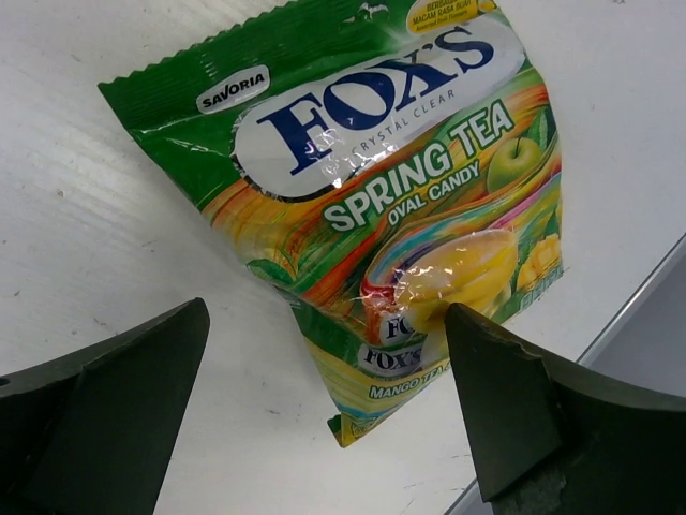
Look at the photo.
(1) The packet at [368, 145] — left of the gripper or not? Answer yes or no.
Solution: no
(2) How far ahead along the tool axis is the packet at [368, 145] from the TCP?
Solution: ~0.9 inches
